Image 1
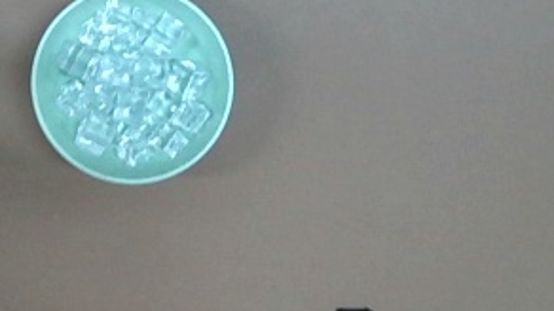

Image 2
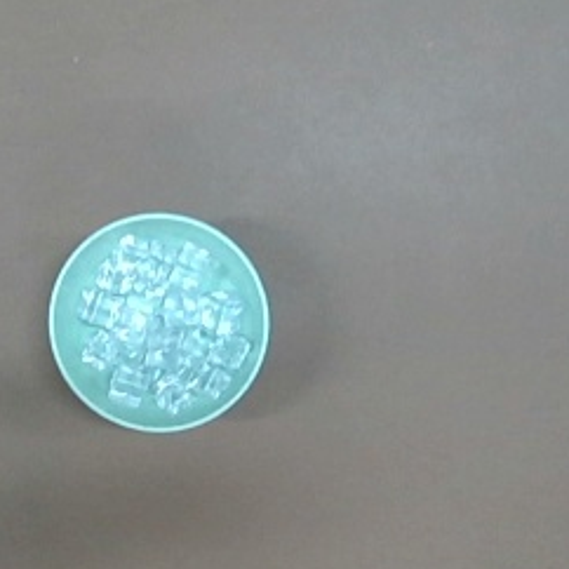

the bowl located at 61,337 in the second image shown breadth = 136 mm
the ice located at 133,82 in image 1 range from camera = 522 mm
